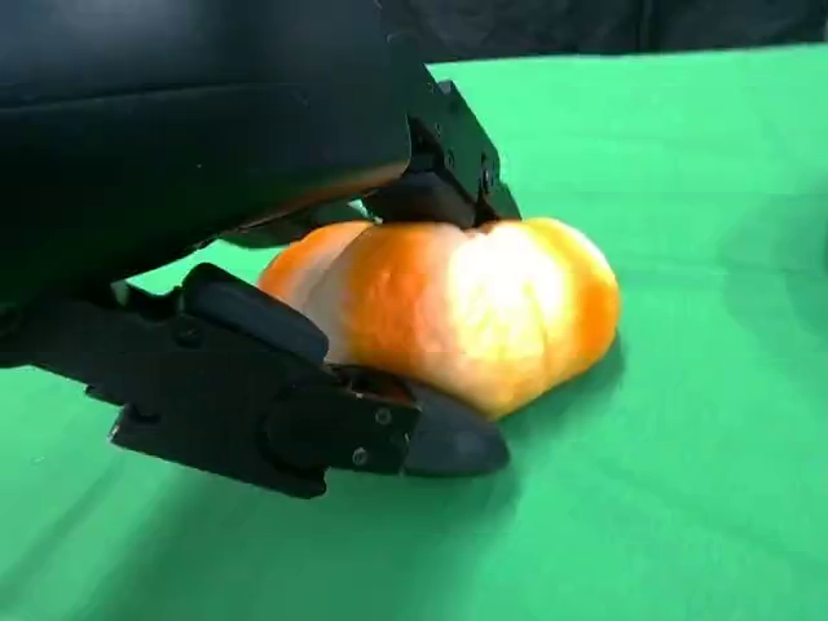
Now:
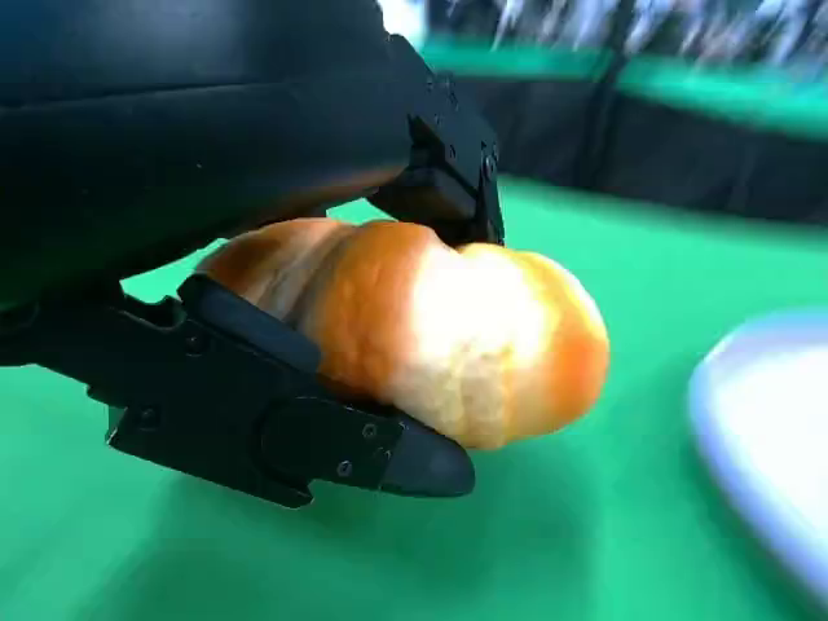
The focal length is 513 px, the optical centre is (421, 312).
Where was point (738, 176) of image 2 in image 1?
out of view
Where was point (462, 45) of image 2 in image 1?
out of view
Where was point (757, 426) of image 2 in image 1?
out of view
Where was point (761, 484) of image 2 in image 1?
out of view
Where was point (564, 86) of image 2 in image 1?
out of view
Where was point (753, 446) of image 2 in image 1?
out of view
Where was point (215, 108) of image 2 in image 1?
on the gripper
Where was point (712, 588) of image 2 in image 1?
out of view
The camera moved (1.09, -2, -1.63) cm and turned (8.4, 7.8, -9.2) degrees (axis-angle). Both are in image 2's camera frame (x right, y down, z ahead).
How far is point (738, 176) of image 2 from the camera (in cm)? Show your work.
In image 1: out of view, so can't triangulate
Estimated depth ≈ 79.0 cm
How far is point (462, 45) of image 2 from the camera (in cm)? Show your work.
In image 1: out of view, so can't triangulate
Estimated depth ≈ 87.2 cm
